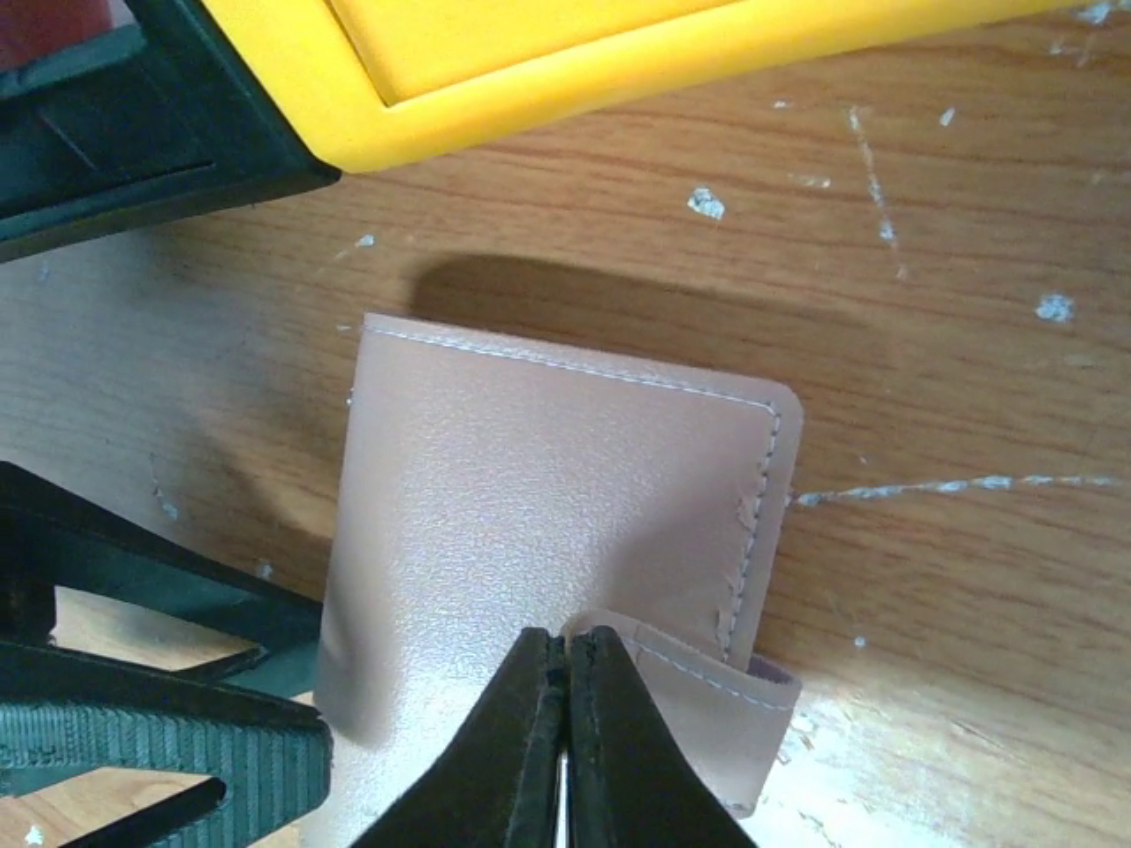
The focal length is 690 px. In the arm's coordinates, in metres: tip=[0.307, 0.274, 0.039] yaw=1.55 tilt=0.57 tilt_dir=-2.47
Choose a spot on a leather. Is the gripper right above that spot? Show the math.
Leather: at (536, 484)
Going straight down, the gripper lands at: (637, 596)
Offset right in the picture ≈ -0.010 m
Offset up in the picture ≈ 0.022 m
Picture right, in the arm's axes = (cos(yaw), sin(yaw)) = (cos(1.55), sin(1.55)) = (0.021, 1.000)
Picture up, in the arm's axes = (-sin(yaw), cos(yaw)) = (-1.000, 0.021)
Move = offset right × picture right + offset up × picture up = -0.010 × (0.021, 1.000) + 0.022 × (-1.000, 0.021) = (-0.022, -0.010) m
New position = tip + move = (0.307, 0.274) + (-0.022, -0.010) = (0.285, 0.264) m
Distance to move = √((-0.022)² + (-0.010)²) = 0.024 m
Lined up (within 0.02 m)? 0.024 ≥ 0.02, so no
